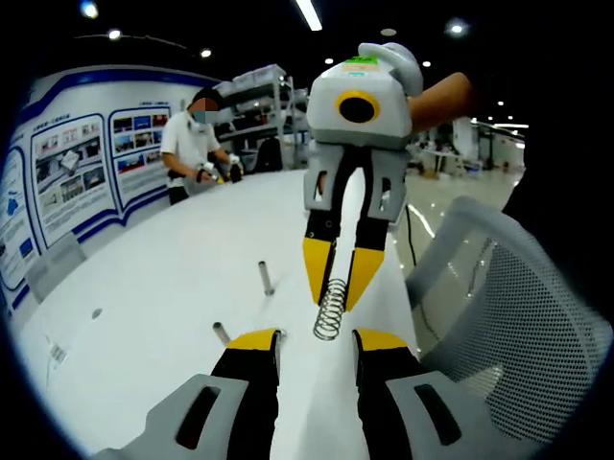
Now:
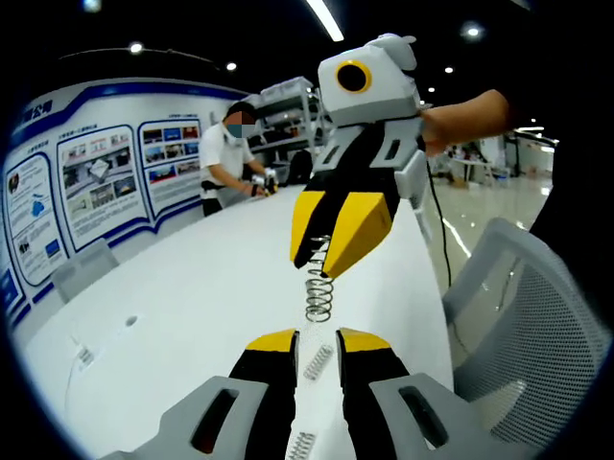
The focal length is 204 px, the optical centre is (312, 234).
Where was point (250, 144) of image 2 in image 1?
[218, 131]
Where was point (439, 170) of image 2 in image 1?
[410, 160]
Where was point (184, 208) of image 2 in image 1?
[152, 198]
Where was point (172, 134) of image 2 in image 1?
[142, 122]
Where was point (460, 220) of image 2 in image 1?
[430, 209]
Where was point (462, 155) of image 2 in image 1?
[434, 147]
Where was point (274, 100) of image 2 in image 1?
[246, 87]
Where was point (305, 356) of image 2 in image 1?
hidden
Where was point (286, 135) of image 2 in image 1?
[255, 122]
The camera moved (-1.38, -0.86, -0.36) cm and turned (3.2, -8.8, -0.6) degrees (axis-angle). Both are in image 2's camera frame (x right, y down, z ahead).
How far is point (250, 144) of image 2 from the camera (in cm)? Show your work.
Match in image 1: (218, 131)
Lens distortion: too large to triangulate
Depth ≈ 226.6 cm
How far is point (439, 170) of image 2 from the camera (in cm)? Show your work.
Match in image 1: (410, 160)
Lens distortion: too large to triangulate
Depth ≈ 451.6 cm
